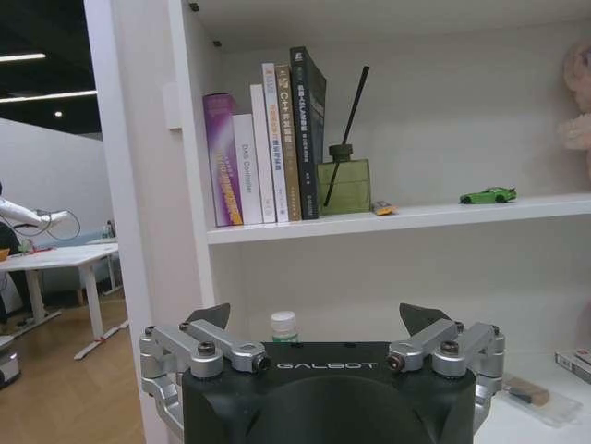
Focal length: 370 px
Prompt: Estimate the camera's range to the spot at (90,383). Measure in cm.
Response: 234.8

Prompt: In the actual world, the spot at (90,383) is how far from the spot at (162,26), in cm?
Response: 241.0

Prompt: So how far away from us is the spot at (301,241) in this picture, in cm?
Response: 75.8

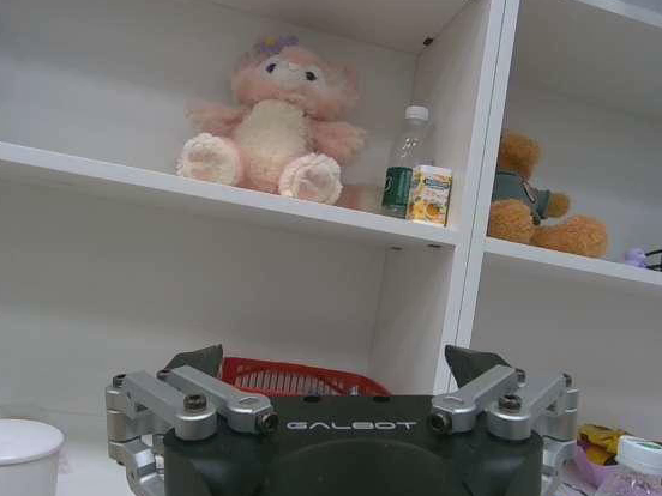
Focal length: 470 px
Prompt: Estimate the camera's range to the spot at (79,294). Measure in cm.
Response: 69.0

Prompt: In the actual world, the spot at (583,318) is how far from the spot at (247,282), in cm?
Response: 62.4

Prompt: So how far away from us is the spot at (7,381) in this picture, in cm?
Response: 66.4

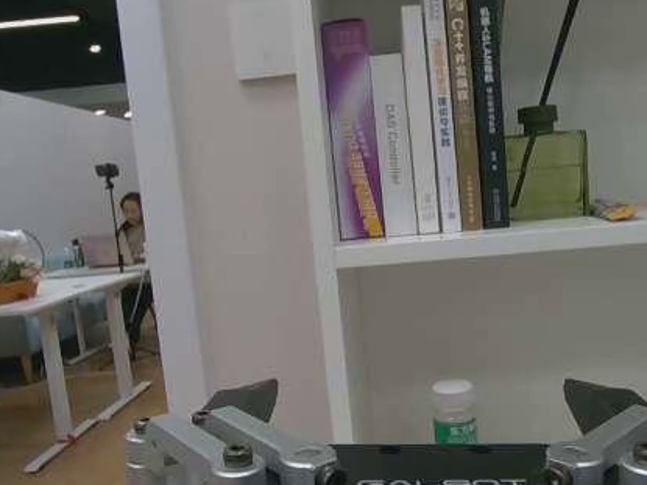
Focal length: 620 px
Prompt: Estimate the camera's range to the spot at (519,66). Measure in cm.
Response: 72.5

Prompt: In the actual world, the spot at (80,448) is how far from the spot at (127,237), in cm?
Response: 185.6

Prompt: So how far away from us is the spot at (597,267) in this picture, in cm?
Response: 73.7

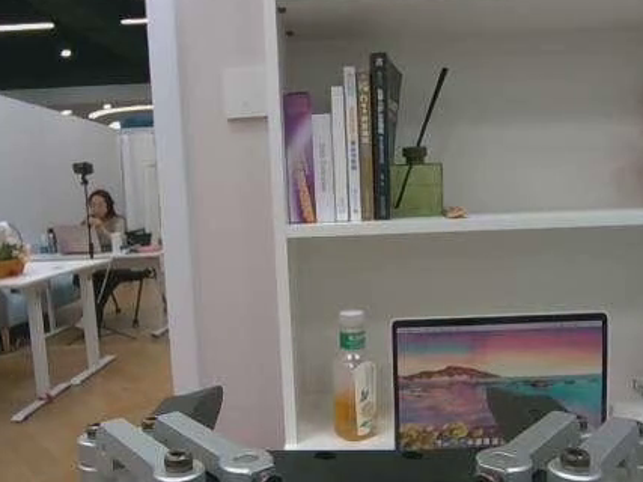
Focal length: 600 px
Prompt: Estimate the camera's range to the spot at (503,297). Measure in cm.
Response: 113.4

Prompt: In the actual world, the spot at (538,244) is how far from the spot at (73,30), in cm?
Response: 613.2

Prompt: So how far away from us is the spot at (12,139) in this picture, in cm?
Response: 544.8

